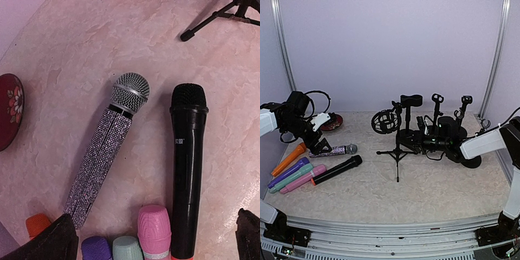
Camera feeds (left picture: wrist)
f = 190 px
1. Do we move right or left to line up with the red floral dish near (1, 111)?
Left!
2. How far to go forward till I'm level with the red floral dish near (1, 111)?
Looks like 23.0 centimetres.
